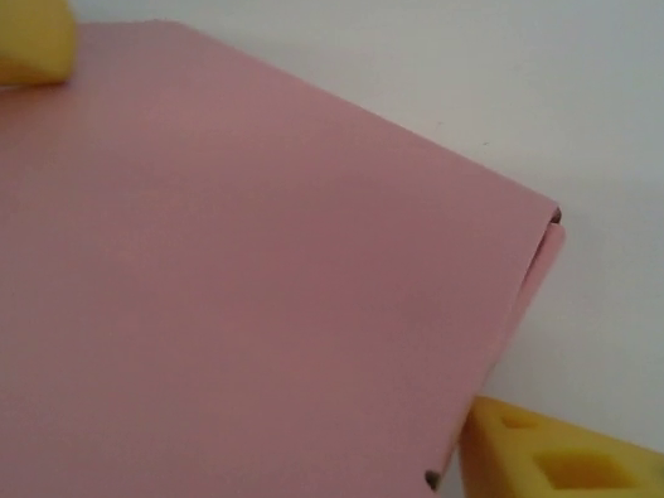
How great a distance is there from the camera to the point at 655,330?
0.152 metres

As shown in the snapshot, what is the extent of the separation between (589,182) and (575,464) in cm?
14.0

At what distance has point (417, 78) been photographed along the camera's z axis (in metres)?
0.212

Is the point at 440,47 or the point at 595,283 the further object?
the point at 440,47

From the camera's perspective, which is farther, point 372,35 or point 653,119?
point 372,35

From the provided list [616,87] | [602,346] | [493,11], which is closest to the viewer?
[602,346]

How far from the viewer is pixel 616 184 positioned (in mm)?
181

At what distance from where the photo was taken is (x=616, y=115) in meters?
0.198

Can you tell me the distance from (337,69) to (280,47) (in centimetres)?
3.0

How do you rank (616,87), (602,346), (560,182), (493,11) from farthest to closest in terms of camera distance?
(493,11)
(616,87)
(560,182)
(602,346)

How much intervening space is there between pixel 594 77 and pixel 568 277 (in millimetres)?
105

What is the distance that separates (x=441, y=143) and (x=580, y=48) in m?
0.093

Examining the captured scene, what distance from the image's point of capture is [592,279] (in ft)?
0.531

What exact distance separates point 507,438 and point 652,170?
15.8cm

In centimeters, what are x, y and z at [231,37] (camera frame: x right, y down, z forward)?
(-4.7, -9.9, 22.8)

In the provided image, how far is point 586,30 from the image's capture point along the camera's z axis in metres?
0.226

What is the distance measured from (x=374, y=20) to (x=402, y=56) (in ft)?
0.093

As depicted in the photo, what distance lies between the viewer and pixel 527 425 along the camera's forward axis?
0.078 meters

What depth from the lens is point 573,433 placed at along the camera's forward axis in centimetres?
7.5

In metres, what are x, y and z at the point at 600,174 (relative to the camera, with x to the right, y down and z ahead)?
(0.104, -0.029, 0.184)

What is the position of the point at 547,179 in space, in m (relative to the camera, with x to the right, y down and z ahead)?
(0.083, -0.027, 0.183)

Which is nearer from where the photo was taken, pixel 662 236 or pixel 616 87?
pixel 662 236

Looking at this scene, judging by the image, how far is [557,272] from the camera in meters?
0.163
